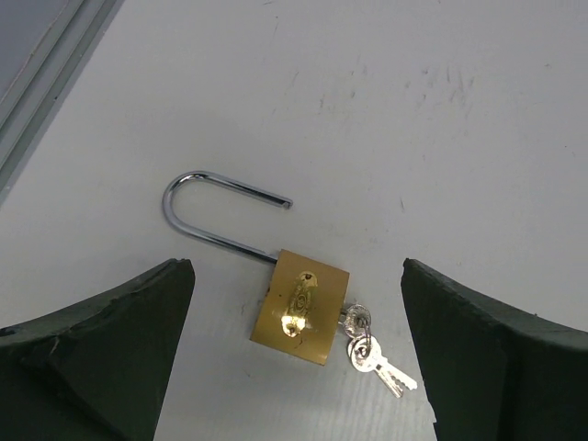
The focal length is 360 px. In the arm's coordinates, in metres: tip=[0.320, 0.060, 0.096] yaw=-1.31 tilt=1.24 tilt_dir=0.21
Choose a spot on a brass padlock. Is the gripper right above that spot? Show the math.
Brass padlock: pixel (303, 305)
Where the gripper would land: (279, 292)
Gap right in the picture ≈ 0.014 m
Gap up in the picture ≈ -0.007 m
Picture right, in the arm's axes = (cos(yaw), sin(yaw)) = (cos(-1.31), sin(-1.31)) = (0.258, -0.966)
Picture up, in the arm's axes = (-sin(yaw), cos(yaw)) = (0.966, 0.258)
Move = gap right × picture right + gap up × picture up = 0.014 × (0.258, -0.966) + (-0.007) × (0.966, 0.258) = (-0.003, -0.015) m
Goal = tip + move = (0.320, 0.060) + (-0.003, -0.015) = (0.317, 0.045) m
Distance to move = √((-0.003)² + (-0.015)²) = 0.015 m
Lined up (within 0.02 m)? 0.015 < 0.02, so yes
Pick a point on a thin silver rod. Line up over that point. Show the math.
Thin silver rod: pixel (205, 176)
Where the gripper would land: (279, 292)
Gap right in the picture ≈ -0.049 m
Gap up in the picture ≈ 0.076 m
Picture right, in the arm's axes = (cos(yaw), sin(yaw)) = (cos(-1.31), sin(-1.31)) = (0.258, -0.966)
Picture up, in the arm's axes = (-sin(yaw), cos(yaw)) = (0.966, 0.258)
Move = gap right × picture right + gap up × picture up = -0.049 × (0.258, -0.966) + 0.076 × (0.966, 0.258) = (0.061, 0.067) m
Goal = tip + move = (0.320, 0.060) + (0.061, 0.067) = (0.381, 0.127) m
Distance to move = √(0.061² + 0.067²) = 0.091 m
Lined up to begin with (within 0.02 m)? 0.091 ≥ 0.02, so no
